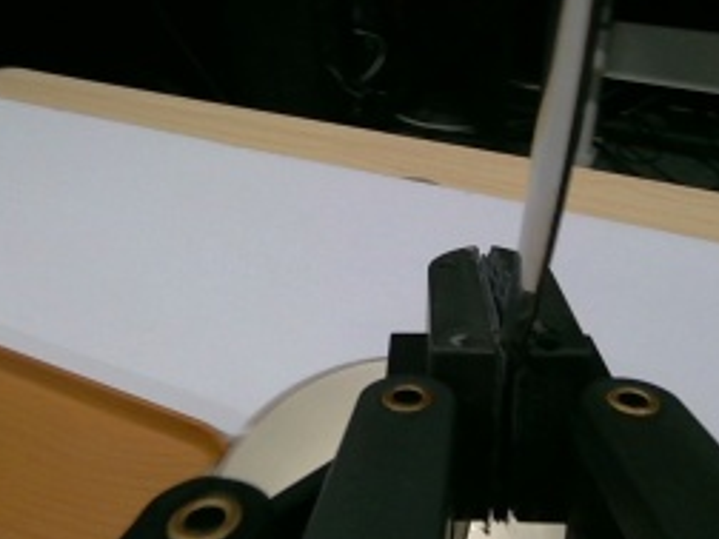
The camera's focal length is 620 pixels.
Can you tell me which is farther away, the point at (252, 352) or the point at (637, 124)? The point at (637, 124).
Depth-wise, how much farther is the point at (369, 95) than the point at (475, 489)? About 1683mm.
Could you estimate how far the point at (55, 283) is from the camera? About 399mm.
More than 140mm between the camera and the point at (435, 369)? No.
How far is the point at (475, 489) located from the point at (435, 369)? About 16mm.
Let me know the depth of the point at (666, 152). About 1767mm.
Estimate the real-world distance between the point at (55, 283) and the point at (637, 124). About 1907mm.
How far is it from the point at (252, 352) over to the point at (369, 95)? About 1524mm.
